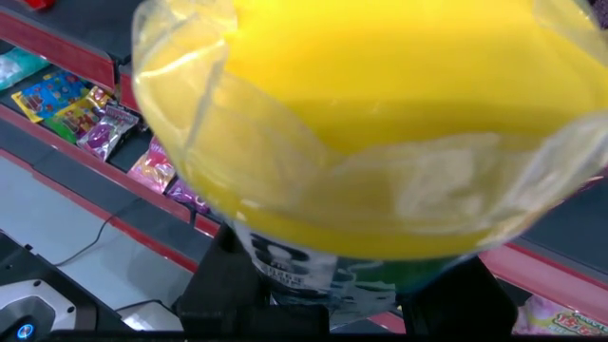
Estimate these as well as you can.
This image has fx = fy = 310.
What's the depth to pixel (x=161, y=158)?
The depth is 30.2 inches.
What's the depth to pixel (x=102, y=200)?
The depth is 44.2 inches.
What's the depth to pixel (x=18, y=283)?
The depth is 15.3 inches.
What's the depth to pixel (x=48, y=164)?
The depth is 46.4 inches.
What's the depth to pixel (x=511, y=253)?
The depth is 11.0 inches.
What's the depth to pixel (x=124, y=222)?
The depth is 43.3 inches.
So how far away from us is pixel (x=123, y=212) in this picture?
I'd estimate 43.8 inches.
